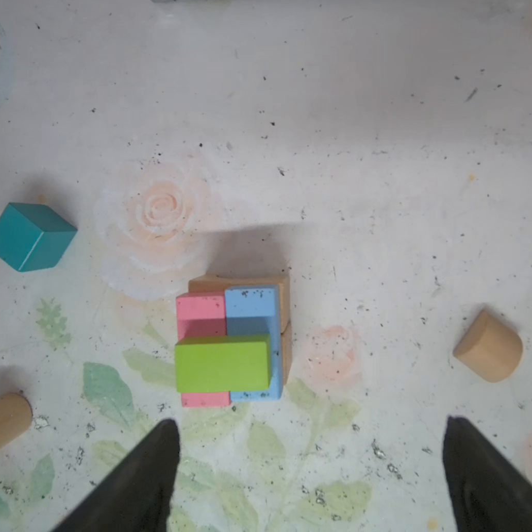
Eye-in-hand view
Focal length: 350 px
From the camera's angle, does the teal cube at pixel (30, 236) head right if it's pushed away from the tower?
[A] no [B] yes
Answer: [A]
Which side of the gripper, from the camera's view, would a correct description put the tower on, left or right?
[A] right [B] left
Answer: [B]
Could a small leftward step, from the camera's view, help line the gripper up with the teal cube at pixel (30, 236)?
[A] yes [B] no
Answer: [A]
